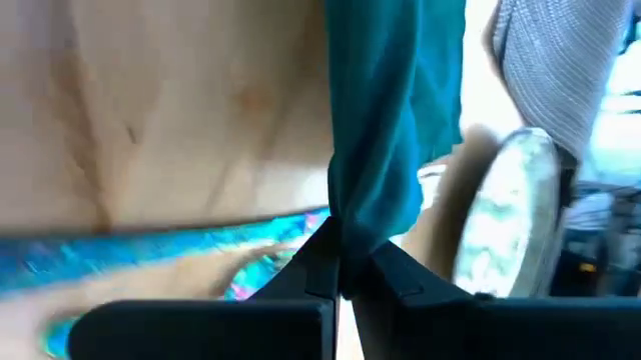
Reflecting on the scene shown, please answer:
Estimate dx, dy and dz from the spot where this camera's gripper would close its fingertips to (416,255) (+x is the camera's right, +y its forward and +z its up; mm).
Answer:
(64, 141, -39)

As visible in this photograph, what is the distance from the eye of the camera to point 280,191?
159mm

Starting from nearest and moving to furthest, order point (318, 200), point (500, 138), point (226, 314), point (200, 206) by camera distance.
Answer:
point (226, 314)
point (200, 206)
point (318, 200)
point (500, 138)

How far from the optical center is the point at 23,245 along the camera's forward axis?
0.335ft

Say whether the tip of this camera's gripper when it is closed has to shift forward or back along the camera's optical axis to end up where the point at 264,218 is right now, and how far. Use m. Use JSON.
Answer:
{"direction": "forward", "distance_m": 0.047}

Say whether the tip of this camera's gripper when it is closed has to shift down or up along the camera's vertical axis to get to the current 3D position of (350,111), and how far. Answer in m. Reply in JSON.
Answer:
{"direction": "up", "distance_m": 0.038}

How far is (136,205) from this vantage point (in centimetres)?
12.0

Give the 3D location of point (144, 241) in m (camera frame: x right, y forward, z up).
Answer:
(-0.067, 0.124, -0.023)

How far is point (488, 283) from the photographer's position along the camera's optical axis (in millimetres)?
327

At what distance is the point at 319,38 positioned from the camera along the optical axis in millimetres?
158

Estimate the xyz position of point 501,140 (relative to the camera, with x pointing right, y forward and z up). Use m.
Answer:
(0.175, 0.310, 0.039)

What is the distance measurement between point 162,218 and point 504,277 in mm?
356

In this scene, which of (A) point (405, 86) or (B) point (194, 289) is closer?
(A) point (405, 86)

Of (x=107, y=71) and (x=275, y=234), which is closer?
(x=107, y=71)

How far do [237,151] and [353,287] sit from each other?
0.082 m

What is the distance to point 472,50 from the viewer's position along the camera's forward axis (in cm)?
24.9

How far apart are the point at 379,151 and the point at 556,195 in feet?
1.201

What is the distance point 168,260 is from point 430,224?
0.192 m

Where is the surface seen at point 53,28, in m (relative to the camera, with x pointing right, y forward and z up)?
(-0.080, 0.097, 0.046)

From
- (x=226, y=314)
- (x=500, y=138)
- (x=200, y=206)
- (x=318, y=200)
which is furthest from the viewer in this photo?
(x=500, y=138)

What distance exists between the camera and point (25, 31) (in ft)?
0.306

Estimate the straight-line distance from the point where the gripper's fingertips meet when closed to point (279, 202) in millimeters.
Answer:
60

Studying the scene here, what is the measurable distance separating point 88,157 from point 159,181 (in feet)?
0.079

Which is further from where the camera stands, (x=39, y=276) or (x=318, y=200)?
(x=318, y=200)

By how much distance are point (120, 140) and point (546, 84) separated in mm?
387

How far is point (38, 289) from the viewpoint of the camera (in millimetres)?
107

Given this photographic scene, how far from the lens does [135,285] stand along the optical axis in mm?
126
